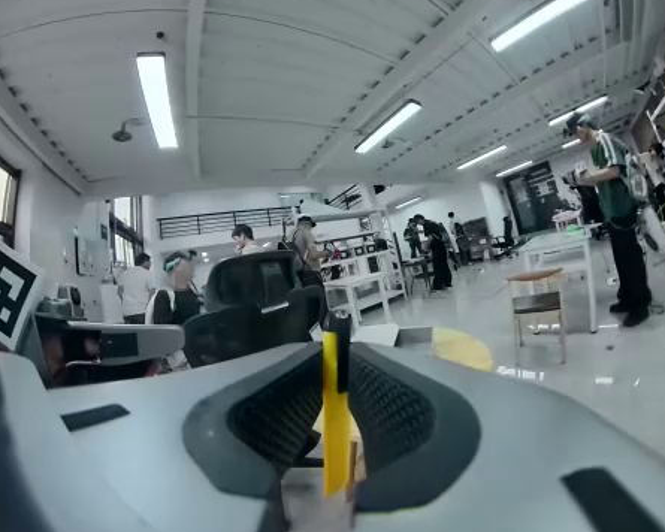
Along the camera's viewing axis, point <124, 239> is 4.98 meters out.
From where the picture was taken, point <425, 114> is about 2.83 meters away.
The distance between the lens and point <268, 63> is 1.53 meters.
